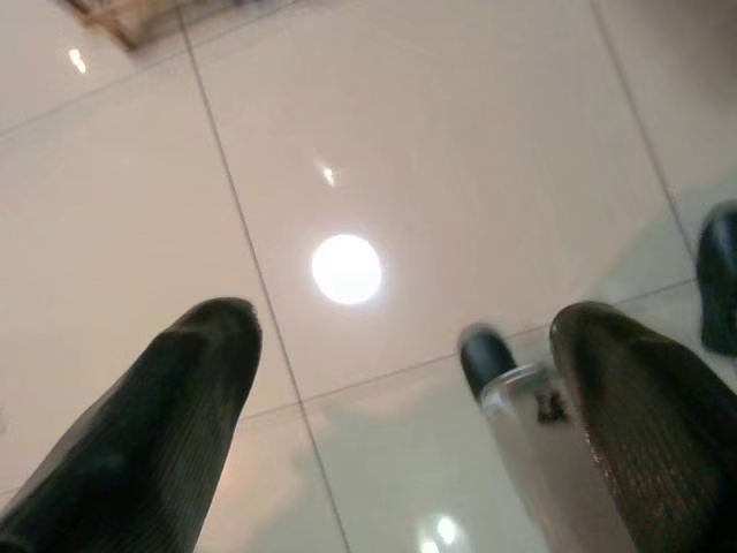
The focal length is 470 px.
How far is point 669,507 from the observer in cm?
6.6

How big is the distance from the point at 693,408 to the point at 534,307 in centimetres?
61.0

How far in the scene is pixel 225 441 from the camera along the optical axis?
0.278 ft

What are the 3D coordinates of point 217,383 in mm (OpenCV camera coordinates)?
(-26, 18, 78)

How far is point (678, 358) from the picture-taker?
7.1 centimetres

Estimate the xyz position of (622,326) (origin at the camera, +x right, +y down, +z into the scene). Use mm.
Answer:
(44, 9, 82)

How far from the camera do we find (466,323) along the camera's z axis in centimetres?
65.6

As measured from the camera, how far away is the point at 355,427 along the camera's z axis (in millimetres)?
673

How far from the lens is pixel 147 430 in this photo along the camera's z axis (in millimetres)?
61

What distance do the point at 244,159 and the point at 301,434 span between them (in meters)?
0.42

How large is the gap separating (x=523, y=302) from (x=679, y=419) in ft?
1.99

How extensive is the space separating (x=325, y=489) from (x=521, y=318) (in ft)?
1.21

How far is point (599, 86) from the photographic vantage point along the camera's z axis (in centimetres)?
66.2

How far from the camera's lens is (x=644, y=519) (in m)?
0.07

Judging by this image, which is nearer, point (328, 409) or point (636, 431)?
point (636, 431)

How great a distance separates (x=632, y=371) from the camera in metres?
0.07

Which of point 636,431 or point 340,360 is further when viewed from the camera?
point 340,360

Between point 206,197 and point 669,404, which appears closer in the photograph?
point 669,404

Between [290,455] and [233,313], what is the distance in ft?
2.15

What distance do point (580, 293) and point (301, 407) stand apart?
424 millimetres

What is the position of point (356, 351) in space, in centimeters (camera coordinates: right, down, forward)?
(-2.3, 10.9, 67.5)
